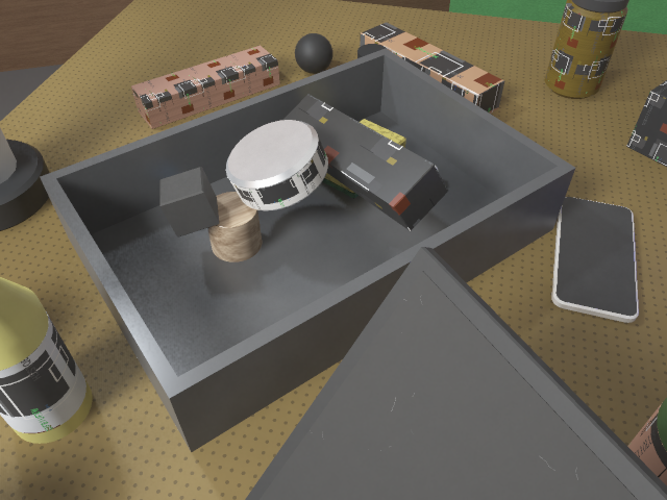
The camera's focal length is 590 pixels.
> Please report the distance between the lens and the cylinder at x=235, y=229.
Approx. 50.6 cm.
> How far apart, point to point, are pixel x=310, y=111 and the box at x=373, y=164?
Approx. 11.4 cm.
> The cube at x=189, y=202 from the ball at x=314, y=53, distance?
Approx. 33.6 cm.
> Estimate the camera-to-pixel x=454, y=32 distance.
Approx. 84.0 cm.
